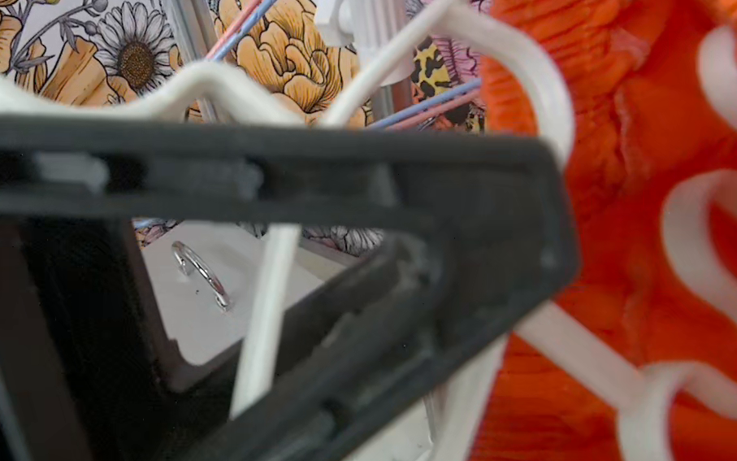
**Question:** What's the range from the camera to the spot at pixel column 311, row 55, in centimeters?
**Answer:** around 64.5 cm

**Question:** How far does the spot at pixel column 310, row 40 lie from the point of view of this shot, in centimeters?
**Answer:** around 63.2 cm

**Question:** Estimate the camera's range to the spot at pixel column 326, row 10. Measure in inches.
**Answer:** around 11.7 in

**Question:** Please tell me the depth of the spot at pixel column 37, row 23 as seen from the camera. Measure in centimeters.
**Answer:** around 55.2 cm

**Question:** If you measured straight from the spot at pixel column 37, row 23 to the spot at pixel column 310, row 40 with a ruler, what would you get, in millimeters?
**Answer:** around 312 mm

